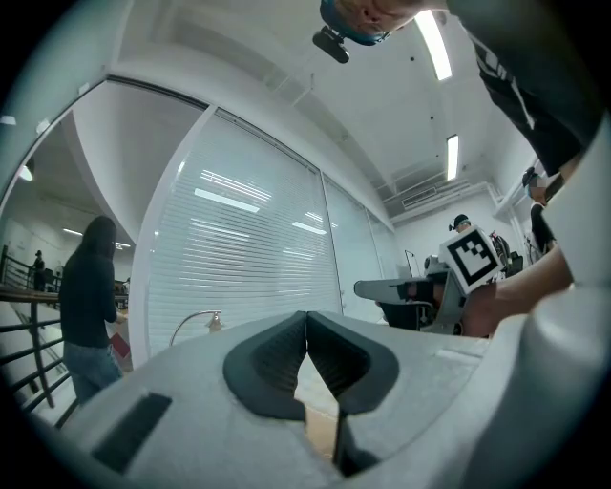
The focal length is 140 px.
[request] In terms of depth, which comes first from the camera: the spot at <407, 177> or the spot at <202, 143>?
[reply] The spot at <202, 143>.
[request] Estimate the distance from the camera to the spot at <429, 180>. A rough figure will do.
[reply] 256 cm.
[request] How far does the spot at <402, 202> sit from the spot at <202, 143>? A rough figure will do.
[reply] 385 cm.
[request] Quick one: depth of the spot at <364, 249>? A rough figure will do.
[reply] 155 cm.
[request] Is the distance from the camera to the spot at <319, 268> smaller than the distance from the camera to the spot at <325, 233>? Return a boolean.
[reply] True
[request] Distance of the spot at <364, 249> relative to the spot at <319, 268>? A rough figure will do.
[reply] 84 cm.
[request] How far does the spot at <402, 202> lie from the point of view of this shot? A rough figure will do.
[reply] 307 cm.
[request] Estimate, in the real 3D scene, the distance from the spot at <407, 177> to the spot at <429, 180>. A rough figure will do.
[reply] 55 cm.
